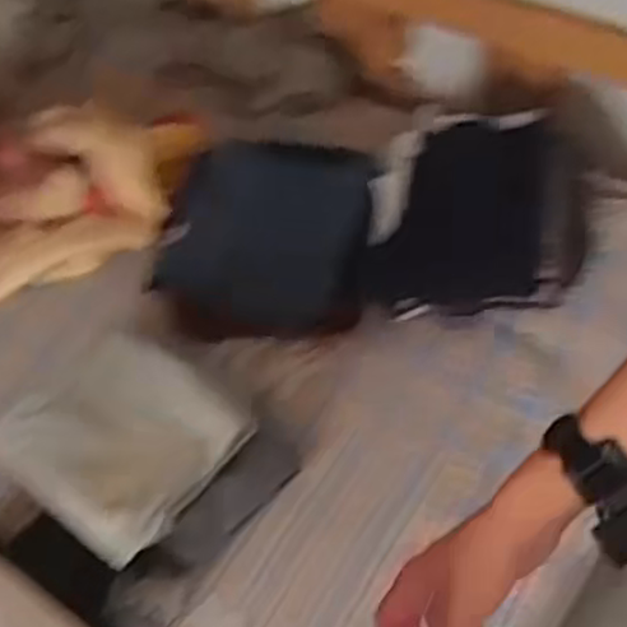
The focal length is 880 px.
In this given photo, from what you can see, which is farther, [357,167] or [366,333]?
[357,167]

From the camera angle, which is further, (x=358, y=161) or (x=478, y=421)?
(x=358, y=161)

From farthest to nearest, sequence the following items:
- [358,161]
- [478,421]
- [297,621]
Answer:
[358,161] → [478,421] → [297,621]

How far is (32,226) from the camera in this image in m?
1.477

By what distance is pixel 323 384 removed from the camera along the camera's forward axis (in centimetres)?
124.4

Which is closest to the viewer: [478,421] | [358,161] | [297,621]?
[297,621]

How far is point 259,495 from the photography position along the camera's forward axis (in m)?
1.169

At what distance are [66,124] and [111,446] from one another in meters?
0.621

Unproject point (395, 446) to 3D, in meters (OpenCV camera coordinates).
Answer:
(0.112, 0.182, 1.175)

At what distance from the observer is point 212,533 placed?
3.761 feet

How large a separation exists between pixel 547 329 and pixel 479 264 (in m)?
0.317

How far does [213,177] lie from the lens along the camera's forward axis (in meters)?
1.493

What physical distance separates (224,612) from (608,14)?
0.941m

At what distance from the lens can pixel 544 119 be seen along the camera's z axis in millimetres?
1295

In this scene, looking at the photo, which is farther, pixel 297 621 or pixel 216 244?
pixel 216 244

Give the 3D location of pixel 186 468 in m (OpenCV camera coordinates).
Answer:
(-0.158, 0.198, 1.115)

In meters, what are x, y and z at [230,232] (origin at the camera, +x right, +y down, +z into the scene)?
(-0.133, -0.125, 1.530)

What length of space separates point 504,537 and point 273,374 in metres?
0.824

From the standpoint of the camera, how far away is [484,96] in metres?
1.415

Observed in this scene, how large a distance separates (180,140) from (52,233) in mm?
280

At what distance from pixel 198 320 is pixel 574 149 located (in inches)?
24.53

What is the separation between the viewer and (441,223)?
1469mm

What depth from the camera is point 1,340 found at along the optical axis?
149.6 centimetres
